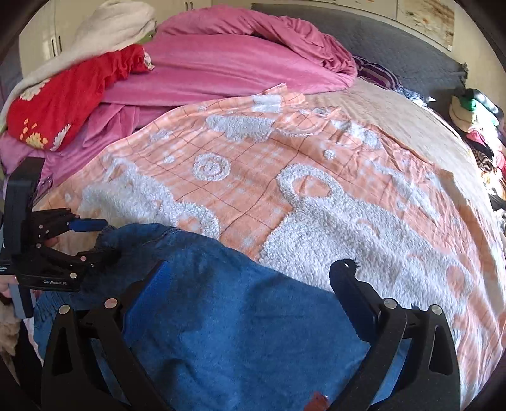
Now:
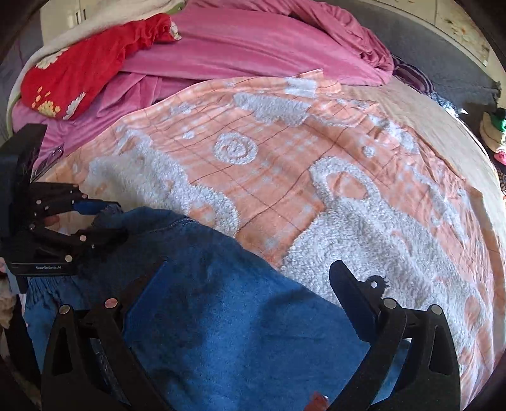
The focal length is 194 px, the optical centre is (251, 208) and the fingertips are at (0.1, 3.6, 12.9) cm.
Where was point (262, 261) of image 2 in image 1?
[242, 255]
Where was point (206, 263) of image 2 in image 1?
[196, 261]
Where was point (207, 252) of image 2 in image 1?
[197, 252]
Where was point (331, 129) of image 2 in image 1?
[293, 140]
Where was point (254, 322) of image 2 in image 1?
[243, 307]
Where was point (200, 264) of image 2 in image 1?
[191, 262]
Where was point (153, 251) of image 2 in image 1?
[148, 259]
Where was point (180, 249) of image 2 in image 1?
[173, 252]
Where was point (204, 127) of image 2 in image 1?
[182, 150]
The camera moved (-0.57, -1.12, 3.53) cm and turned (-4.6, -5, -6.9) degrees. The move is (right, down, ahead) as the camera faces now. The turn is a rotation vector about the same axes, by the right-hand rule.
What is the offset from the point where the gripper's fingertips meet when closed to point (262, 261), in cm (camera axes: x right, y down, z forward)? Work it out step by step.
Same point in image 1: (242, 255)
Lens distortion: small
Corrected for the turn = (242, 255) rotated by (4.6, 5, 6.9) degrees = (254, 238)
Disparity in y = 238 - 261 = -23 px
Pixels from centre = 238 - 208 = 30 px
Depth = (focal length · move down - pixels from centre · move ahead) / disparity = (194 · (-1.12) - 30 · 3.53) / (-23) = (-217.28 - 105.9) / (-23) = -323.18 / (-23) = 14.1 cm
Right of the camera = (x - centre x) · depth / focal length = (262 - 251) · 14.1 / 194 = 0.8 cm
Down from the camera = (y - centre y) · depth / focal length = (261 - 208) · 14.1 / 194 = 3.9 cm
Offset = (right, down, depth) - fingertips = (0.8, 3.9, 14.1) - (0.1, 3.6, 12.9) = (0.7, 0.3, 1.2) cm
Is that point where the fingertips would close? maybe
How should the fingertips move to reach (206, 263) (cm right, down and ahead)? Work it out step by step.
Same point in image 1: (196, 261)
Lens distortion: small
Corrected for the turn = (196, 261) rotated by (4.6, 5, 6.9) degrees = (210, 238)
Disparity in y = 238 - 263 = -25 px
Pixels from centre = 238 - 208 = 30 px
Depth = (focal length · move down - pixels from centre · move ahead) / disparity = (194 · (-1.12) - 30 · 3.53) / (-25) = (-217.28 - 105.9) / (-25) = -323.18 / (-25) = 12.9 cm
Right of the camera ≈ -3.1 cm
Down from the camera ≈ 3.9 cm
Offset = (right, down, depth) - fingertips = (-3.1, 3.9, 12.9) - (0.1, 3.6, 12.9) = (-3.2, 0.3, 0.0) cm
Is that point where the fingertips would close? maybe
